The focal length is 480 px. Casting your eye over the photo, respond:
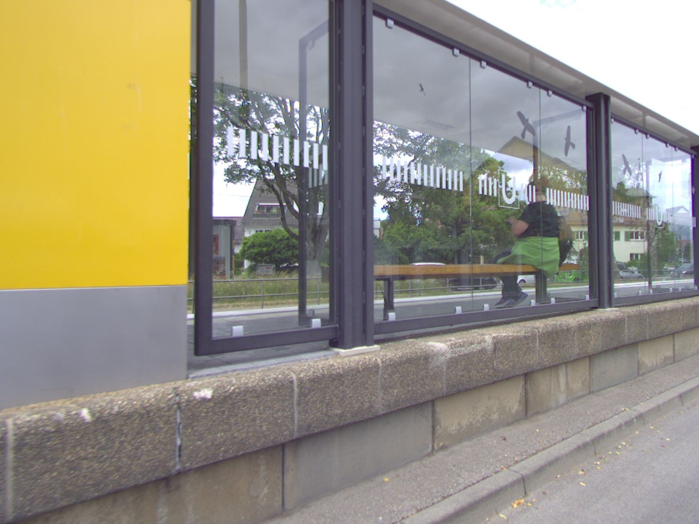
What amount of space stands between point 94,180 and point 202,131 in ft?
1.84

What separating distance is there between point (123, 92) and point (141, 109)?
0.33 feet

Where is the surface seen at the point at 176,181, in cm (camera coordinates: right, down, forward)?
(-84, -37, 233)

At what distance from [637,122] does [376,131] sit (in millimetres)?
4993

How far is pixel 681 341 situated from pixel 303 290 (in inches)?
527

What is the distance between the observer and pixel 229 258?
65.4 meters

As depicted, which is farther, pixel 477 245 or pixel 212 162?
pixel 477 245

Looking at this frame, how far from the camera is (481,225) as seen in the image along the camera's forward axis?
3.66 m

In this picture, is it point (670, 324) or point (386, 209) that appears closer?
point (670, 324)

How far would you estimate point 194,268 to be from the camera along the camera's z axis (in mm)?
2362

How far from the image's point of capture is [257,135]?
267 cm

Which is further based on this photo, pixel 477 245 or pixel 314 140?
pixel 477 245

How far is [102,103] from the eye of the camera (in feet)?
6.96

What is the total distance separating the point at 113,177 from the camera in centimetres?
215

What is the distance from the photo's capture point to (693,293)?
7.19 meters

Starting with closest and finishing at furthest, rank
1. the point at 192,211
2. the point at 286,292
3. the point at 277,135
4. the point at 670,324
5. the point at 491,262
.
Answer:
the point at 192,211, the point at 277,135, the point at 491,262, the point at 670,324, the point at 286,292

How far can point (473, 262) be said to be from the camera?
14.2 ft

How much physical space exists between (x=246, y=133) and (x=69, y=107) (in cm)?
91

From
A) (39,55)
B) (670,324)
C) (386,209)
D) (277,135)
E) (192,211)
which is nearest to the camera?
(39,55)

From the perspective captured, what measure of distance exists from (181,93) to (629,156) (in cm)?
873

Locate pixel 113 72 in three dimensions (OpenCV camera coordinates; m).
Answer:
(-1.05, -0.81, 2.14)

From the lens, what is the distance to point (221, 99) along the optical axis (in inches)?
98.8

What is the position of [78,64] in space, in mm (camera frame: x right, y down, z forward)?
(-1159, -811, 2056)
